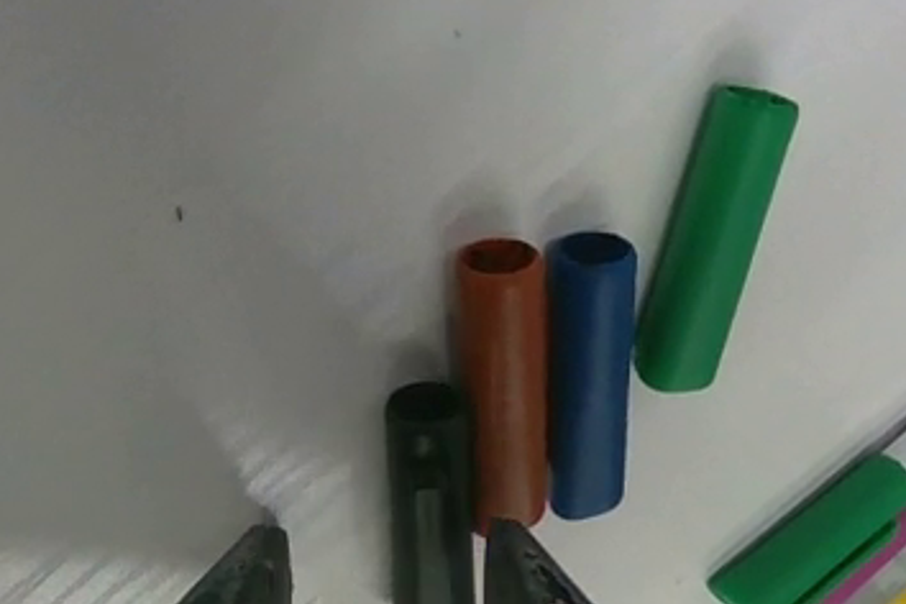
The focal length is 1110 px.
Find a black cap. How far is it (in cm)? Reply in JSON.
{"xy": [433, 515], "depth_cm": 14.8}
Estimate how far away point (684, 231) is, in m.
0.15
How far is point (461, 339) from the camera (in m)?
0.14
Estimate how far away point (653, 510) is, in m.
0.18
